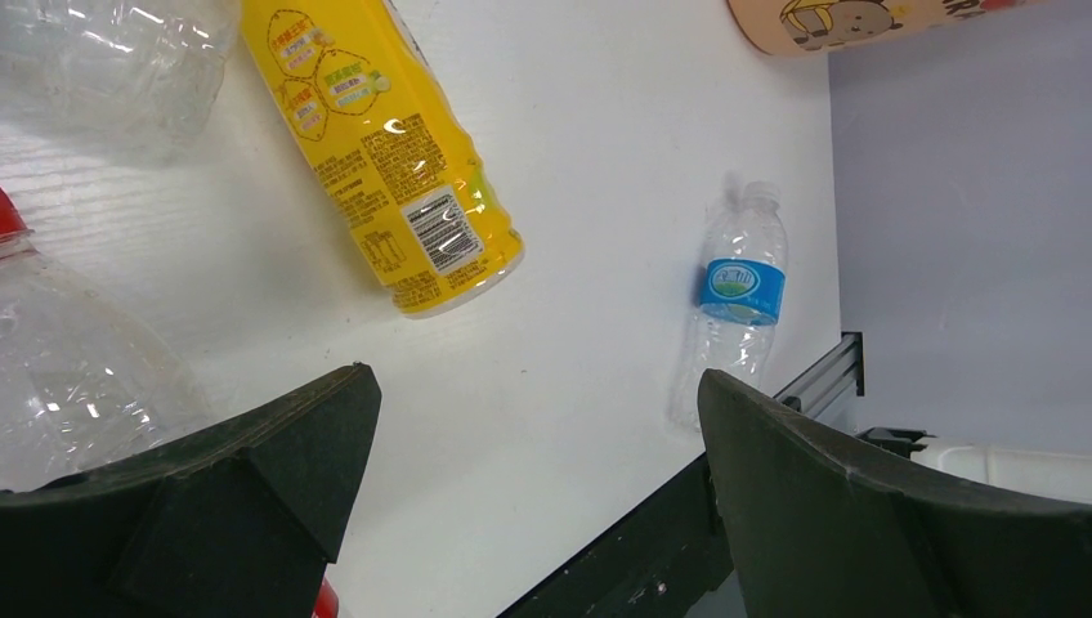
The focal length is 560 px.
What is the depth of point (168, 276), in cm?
22.0
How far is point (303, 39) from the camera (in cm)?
20.3
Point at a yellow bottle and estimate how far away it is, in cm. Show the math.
Position in the image: (380, 135)
Edge pixels: (316, 173), (445, 99)
Size in pixels = √((445 - 316)² + (173 - 99)²) = 149 px
Real size ≈ 6.0 cm
Depth = focal length · real size / size in pixels = 560 · 6.0 / 149 = 22.6 cm
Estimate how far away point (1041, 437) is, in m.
0.668
